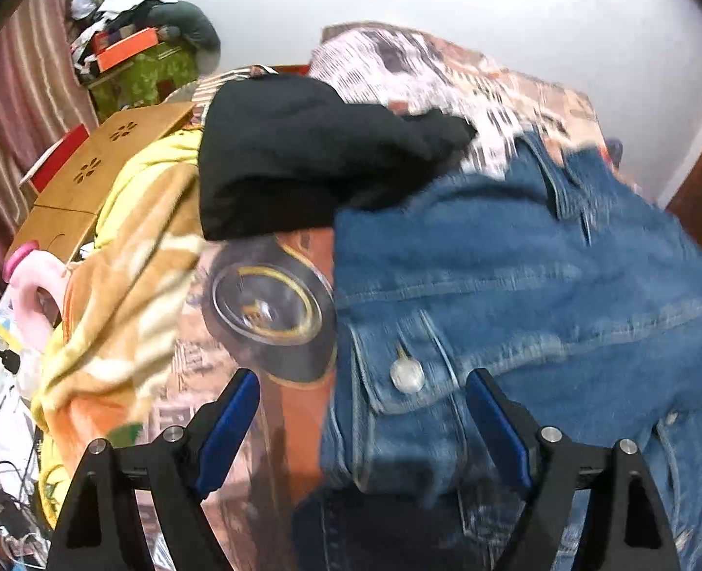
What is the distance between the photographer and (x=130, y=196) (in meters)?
0.257

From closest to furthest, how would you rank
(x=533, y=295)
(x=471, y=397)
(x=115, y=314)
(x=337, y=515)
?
(x=471, y=397)
(x=337, y=515)
(x=533, y=295)
(x=115, y=314)

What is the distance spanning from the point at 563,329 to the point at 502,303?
0.043 metres

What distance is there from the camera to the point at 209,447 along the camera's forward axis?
0.216 ft

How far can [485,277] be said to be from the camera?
182 millimetres

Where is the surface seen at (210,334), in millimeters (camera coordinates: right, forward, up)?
(-120, 235, -41)

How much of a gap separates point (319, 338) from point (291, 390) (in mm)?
47

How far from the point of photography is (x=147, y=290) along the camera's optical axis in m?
0.225

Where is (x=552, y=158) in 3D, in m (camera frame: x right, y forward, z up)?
(0.206, 0.239, 0.133)

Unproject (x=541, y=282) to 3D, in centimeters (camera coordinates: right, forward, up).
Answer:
(12.5, 16.9, 0.3)

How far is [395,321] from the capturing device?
7.10 inches

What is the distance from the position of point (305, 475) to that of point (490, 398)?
0.473 feet

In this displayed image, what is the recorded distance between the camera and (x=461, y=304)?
174mm

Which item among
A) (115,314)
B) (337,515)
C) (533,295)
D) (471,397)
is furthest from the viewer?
(115,314)

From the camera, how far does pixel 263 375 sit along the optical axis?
21.5 cm

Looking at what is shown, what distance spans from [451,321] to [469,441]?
0.071 m

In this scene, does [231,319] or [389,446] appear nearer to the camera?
[389,446]

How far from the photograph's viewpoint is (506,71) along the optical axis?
0.510 metres

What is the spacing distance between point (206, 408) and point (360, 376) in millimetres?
96

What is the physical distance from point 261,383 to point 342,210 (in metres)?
0.161

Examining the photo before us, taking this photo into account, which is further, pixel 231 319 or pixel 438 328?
pixel 231 319

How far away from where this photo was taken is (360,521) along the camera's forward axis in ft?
0.392

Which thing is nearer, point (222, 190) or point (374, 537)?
point (374, 537)
